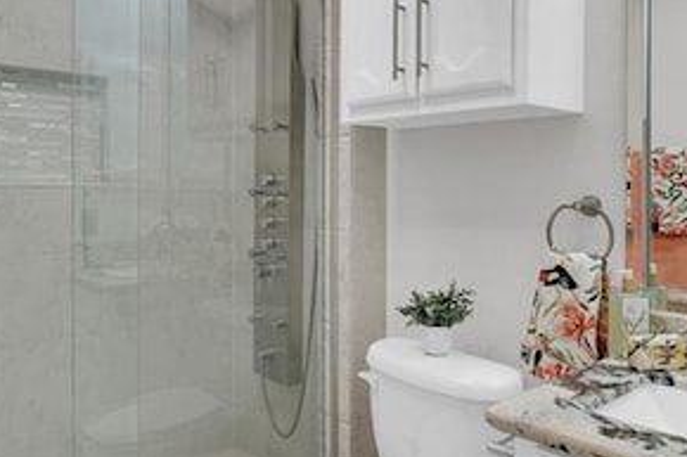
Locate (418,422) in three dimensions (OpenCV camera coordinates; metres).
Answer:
(0.18, 0.48, 1.62)

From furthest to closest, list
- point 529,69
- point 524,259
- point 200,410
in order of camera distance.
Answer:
point 200,410 > point 524,259 > point 529,69

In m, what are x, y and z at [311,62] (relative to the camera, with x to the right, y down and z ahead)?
(-0.11, -0.58, 2.14)

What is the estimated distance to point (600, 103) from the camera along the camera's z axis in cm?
153

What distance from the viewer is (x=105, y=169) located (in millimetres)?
1850

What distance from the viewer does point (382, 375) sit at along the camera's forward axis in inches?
67.7

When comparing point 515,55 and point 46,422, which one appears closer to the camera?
point 515,55

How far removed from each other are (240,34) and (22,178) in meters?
0.83

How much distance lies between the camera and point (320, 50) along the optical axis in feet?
6.99

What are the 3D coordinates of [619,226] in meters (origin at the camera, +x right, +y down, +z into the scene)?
(0.65, -0.01, 1.52)

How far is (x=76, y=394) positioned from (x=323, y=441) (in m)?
0.81

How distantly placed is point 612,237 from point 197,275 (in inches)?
48.5

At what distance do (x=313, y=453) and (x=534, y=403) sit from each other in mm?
1212

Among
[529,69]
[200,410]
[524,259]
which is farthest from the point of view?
[200,410]

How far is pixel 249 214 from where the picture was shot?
212 cm

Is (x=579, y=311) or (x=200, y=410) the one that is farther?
(x=200, y=410)

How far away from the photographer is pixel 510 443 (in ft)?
4.89

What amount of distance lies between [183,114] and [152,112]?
0.10 metres

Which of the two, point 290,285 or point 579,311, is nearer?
point 579,311

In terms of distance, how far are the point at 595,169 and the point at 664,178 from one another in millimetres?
160

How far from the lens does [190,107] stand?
1968mm

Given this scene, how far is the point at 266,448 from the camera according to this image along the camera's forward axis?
85.9 inches

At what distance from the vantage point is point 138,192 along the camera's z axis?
74.4 inches
